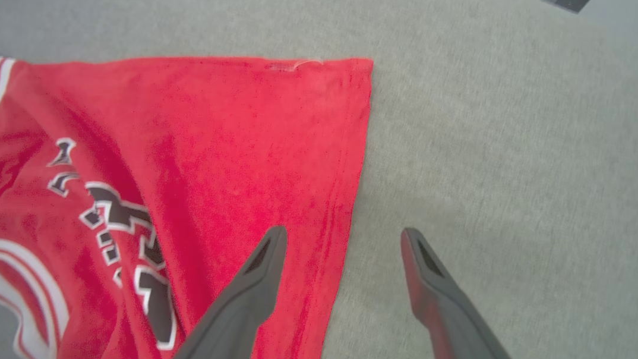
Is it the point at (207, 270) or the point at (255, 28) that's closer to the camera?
point at (207, 270)
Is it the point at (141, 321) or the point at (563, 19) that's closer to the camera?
point at (141, 321)
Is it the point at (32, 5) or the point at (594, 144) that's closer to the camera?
point at (594, 144)
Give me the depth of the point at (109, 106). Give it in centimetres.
21.1
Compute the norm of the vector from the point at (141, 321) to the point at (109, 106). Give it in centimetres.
14.6
